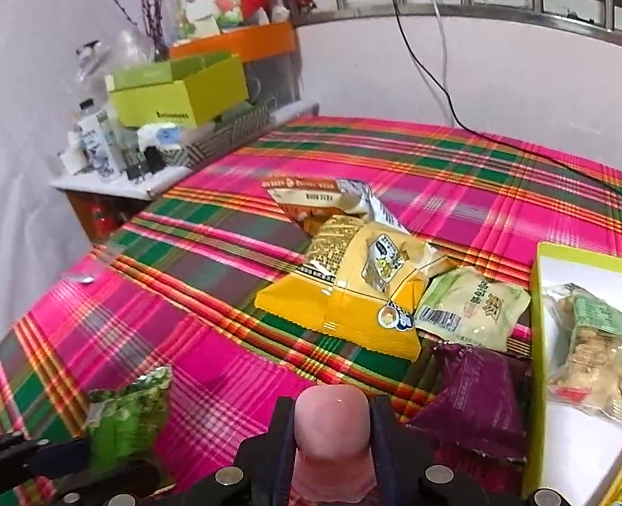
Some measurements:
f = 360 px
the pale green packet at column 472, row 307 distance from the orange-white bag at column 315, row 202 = 126 millimetres
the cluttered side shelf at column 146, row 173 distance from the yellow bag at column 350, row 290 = 554 millimetres
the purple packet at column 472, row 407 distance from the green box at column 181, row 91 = 602 millimetres
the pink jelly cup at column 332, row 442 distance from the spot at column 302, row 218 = 190 millimetres
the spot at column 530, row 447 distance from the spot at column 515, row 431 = 12 millimetres
